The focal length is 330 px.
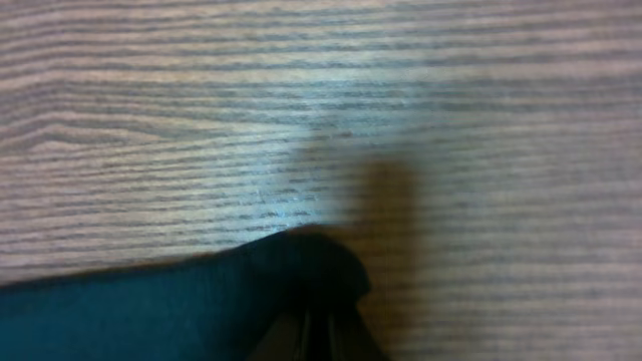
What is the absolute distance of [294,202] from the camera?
0.10 metres

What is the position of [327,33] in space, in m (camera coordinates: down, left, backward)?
(-0.046, -0.003, -0.103)

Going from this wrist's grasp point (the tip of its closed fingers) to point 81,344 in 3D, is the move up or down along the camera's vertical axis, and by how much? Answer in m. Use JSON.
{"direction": "down", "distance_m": 0.021}

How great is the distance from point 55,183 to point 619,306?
0.596ft

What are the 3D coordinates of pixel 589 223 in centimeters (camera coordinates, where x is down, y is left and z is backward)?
(1.3, -8.1, -9.6)

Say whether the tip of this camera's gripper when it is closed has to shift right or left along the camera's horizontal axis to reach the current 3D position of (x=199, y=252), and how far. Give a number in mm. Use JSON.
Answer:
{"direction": "left", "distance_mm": 38}

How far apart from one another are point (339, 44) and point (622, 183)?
0.09 m

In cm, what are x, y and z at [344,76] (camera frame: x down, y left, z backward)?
(-3.2, -0.8, -10.2)

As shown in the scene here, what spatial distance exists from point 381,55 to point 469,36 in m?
0.03

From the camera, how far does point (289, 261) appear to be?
0.333 feet

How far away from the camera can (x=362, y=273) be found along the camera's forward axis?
100 mm

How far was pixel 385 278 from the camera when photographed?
10.0 cm

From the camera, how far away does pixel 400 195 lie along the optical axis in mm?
100

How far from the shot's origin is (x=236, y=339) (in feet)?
0.34

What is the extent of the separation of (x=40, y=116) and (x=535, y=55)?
16.2cm

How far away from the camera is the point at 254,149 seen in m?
0.10

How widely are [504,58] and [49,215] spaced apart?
0.16 m

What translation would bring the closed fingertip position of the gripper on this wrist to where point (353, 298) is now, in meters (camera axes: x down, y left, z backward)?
(0.002, -0.011, -0.006)

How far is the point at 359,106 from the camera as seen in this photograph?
0.333 ft

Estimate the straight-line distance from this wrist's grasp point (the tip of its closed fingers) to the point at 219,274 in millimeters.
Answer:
33

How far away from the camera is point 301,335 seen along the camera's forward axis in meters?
0.06

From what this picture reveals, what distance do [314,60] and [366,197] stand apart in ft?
0.15
